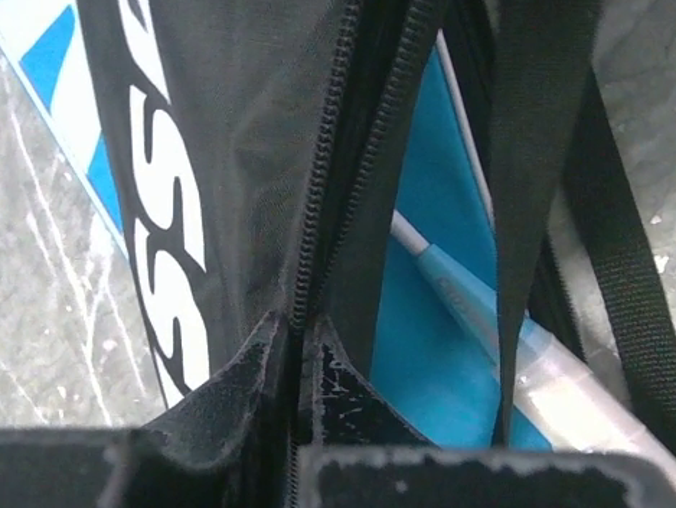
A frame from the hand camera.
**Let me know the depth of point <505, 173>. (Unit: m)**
0.205 meters

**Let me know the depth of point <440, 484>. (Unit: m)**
0.033 meters

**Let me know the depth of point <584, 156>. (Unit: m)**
0.205 meters

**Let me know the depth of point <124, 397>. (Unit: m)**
0.310 meters

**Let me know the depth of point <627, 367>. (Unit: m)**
0.215 meters

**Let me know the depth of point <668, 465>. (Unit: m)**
0.196 meters

